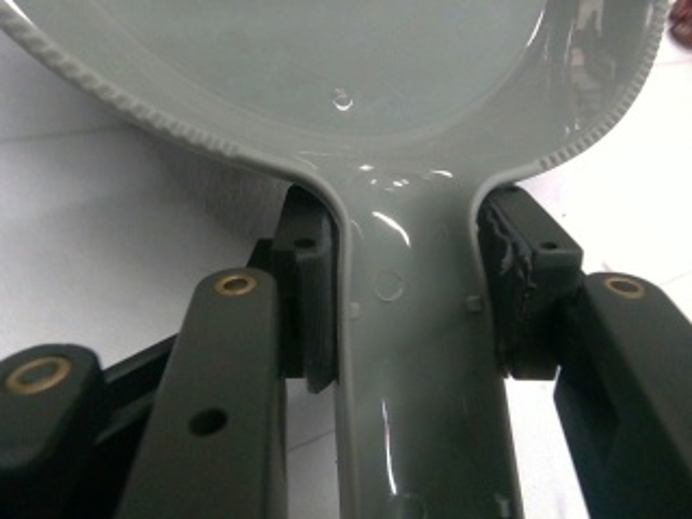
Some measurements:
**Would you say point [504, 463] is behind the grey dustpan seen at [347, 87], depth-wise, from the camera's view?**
nope

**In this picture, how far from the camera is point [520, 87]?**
13.4 cm

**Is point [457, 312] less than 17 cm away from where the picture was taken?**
yep

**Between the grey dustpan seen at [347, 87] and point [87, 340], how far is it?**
8.9 cm

